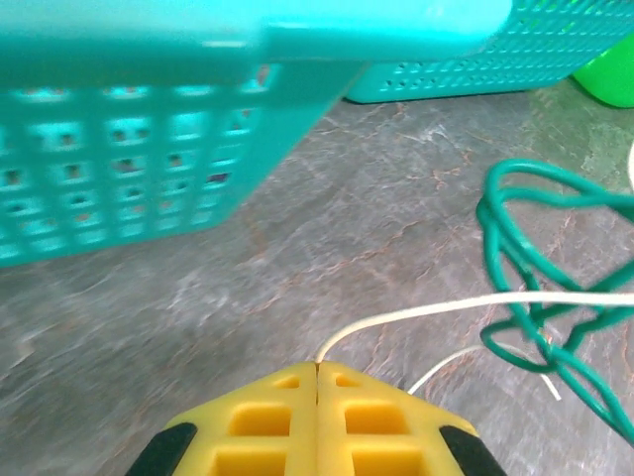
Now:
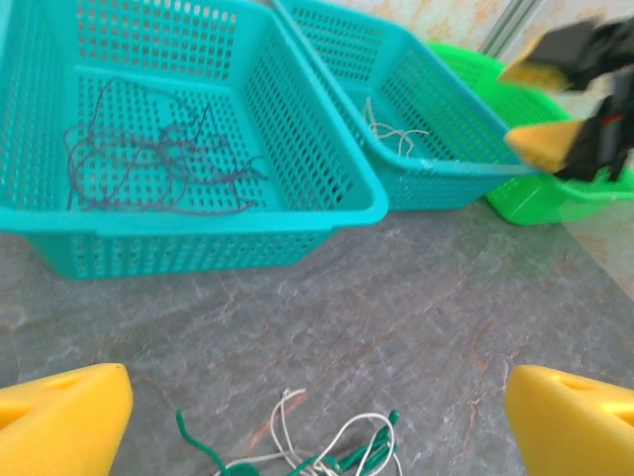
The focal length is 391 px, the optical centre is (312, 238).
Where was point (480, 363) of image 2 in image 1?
out of view
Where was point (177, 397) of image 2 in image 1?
out of view
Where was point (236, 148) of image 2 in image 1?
out of view
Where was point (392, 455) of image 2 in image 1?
out of view
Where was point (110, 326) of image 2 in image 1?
out of view
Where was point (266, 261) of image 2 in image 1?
[123, 229]
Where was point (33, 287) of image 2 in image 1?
out of view
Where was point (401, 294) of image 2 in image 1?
[469, 260]
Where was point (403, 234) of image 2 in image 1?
[451, 134]
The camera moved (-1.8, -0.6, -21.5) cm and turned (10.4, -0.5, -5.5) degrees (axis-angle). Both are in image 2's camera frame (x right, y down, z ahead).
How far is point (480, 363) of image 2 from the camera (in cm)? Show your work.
Same point in image 1: out of view, so can't triangulate
Estimated depth ≈ 36.9 cm
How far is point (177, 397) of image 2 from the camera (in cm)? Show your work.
Same point in image 1: out of view, so can't triangulate
Estimated depth ≈ 25.5 cm
